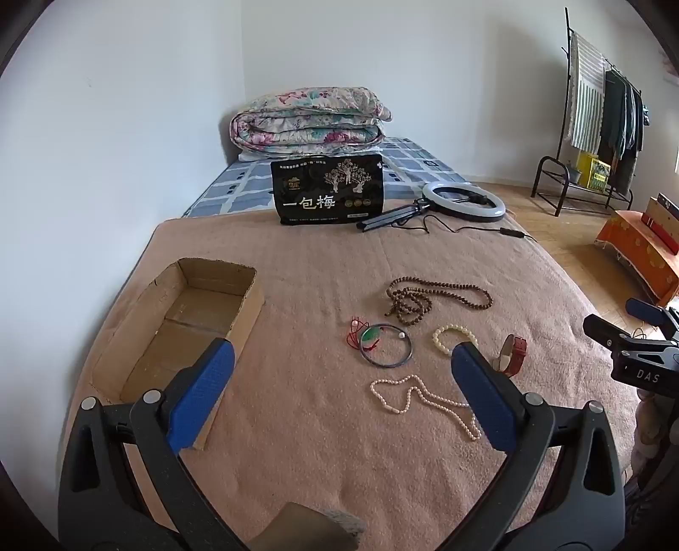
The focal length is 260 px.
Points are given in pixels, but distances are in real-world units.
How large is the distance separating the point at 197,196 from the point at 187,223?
277 mm

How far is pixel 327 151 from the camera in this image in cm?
112.5

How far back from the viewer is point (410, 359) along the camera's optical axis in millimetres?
307

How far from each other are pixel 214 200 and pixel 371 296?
2.083 ft

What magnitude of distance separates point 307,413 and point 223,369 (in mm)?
202

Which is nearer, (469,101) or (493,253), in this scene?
(493,253)

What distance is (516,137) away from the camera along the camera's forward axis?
1466 millimetres

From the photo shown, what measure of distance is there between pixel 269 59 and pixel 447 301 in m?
1.552

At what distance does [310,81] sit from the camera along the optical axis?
1.224 meters

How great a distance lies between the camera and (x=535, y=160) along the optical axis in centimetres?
156.5

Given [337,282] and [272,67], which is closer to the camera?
[337,282]

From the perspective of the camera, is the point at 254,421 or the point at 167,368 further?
the point at 167,368

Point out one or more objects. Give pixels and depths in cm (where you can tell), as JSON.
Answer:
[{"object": "pearl necklace", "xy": [427, 401]}, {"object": "cardboard box", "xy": [178, 331], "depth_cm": 32.8}]

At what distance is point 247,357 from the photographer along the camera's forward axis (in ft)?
1.018

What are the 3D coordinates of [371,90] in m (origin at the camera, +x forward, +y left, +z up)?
(1.284, -0.188, 1.052)

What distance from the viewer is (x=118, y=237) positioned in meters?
0.410

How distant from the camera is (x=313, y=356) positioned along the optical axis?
0.314 m

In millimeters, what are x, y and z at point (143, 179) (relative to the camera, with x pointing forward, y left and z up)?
(489, 493, 222)
